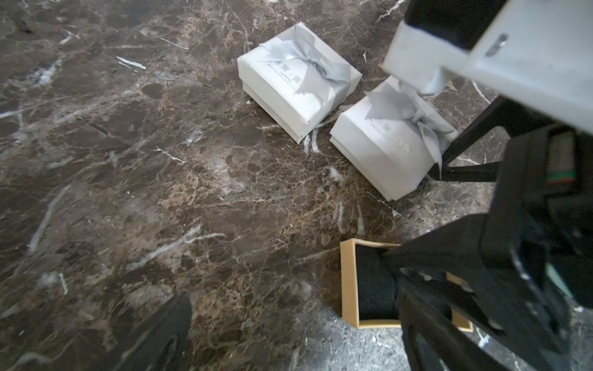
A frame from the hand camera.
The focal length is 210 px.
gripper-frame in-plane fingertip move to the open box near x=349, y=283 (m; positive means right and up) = (0.04, -0.03)
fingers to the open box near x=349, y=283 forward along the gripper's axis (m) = 0.03
